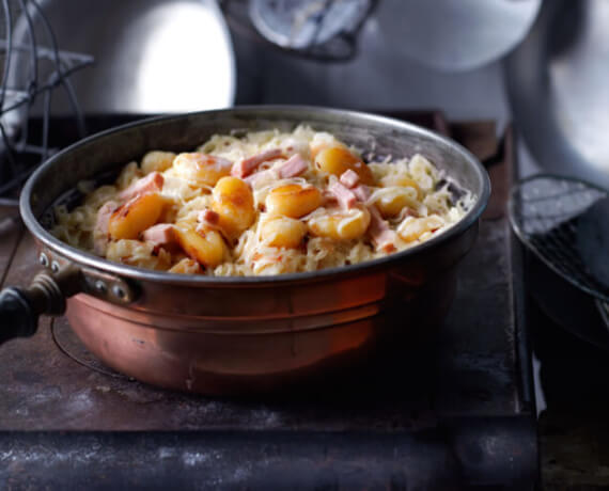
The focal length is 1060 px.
(1) Along the viewing direction, how far away is the pan's silver rim at (276, 279)?
(a) 48.9 centimeters (b) 28.3 centimeters (c) 16.4 centimeters (d) 9.5 centimeters
Solution: a
(2) Identify whichever of the copper pan body at (252, 309) and the food in pan at (261, 206) lies farther from the camera.
(a) the copper pan body (b) the food in pan
Solution: b
(3) The spot at (263, 165) vs the spot at (244, 417), which is nearer the lens?
(a) the spot at (263, 165) (b) the spot at (244, 417)
Solution: b
(4) What distance is the spot at (237, 203) from the camera at?
(a) 57.7 centimeters (b) 12.4 centimeters (c) 26.8 centimeters
Solution: a
(5) Where along the depth axis is the spot at (145, 248), counting from the camera?
(a) 28.4 centimeters (b) 14.7 centimeters (c) 55.0 centimeters
Solution: c
